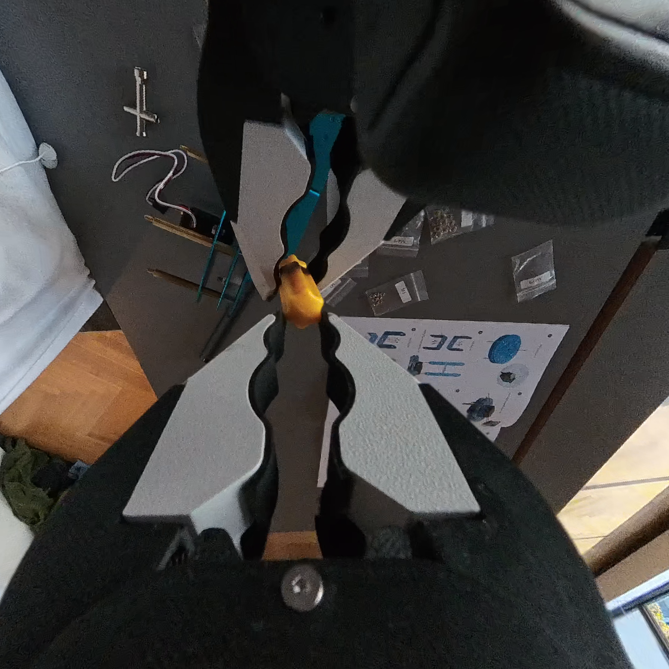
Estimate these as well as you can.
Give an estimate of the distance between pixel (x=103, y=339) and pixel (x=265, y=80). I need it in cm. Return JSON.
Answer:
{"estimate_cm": 204.3}
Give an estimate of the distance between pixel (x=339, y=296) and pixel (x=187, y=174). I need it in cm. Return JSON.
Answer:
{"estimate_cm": 19.6}
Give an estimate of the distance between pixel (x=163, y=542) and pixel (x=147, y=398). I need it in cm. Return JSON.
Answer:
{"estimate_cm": 232.2}
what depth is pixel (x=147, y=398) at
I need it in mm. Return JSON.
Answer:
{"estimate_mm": 2043}
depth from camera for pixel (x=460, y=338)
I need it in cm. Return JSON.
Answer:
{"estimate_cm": 45.3}
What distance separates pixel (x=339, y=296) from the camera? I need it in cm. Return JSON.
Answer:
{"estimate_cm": 40.2}
